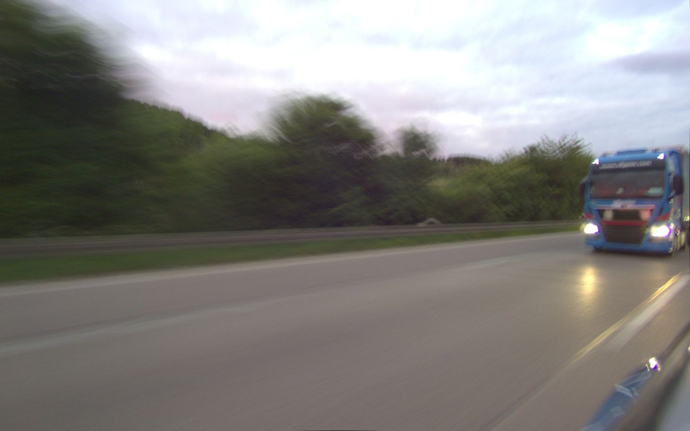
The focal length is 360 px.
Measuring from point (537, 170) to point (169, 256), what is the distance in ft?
121

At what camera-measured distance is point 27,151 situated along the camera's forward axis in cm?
1031

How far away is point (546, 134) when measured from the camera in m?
34.8

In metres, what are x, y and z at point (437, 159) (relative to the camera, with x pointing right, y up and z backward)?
(6.47, 3.30, -23.70)

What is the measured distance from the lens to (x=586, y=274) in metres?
8.41

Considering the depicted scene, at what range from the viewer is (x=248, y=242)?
35.0ft

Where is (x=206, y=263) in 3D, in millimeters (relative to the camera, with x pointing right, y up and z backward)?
(-3497, -1295, -9292)

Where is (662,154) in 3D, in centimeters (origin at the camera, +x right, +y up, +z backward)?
(1098, 186, -1215)

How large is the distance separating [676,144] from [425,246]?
33.1 ft

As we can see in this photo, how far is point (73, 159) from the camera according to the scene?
11.0m

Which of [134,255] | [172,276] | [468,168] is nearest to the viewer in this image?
[172,276]

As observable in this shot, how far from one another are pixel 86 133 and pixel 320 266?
10046mm

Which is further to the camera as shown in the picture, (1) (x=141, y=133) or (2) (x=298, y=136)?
(2) (x=298, y=136)

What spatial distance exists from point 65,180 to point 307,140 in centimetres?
926

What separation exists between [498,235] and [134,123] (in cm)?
1825

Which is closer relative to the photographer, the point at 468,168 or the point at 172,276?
the point at 172,276

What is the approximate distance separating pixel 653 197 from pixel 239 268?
13582 millimetres

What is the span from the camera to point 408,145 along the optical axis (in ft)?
75.2

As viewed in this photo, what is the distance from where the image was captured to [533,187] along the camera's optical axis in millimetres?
34263

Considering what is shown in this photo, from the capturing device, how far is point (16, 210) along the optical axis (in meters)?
11.1

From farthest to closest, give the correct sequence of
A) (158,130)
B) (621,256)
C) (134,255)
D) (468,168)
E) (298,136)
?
(468,168) → (298,136) → (158,130) → (621,256) → (134,255)

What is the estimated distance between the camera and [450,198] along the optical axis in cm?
2417

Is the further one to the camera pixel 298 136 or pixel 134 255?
pixel 298 136
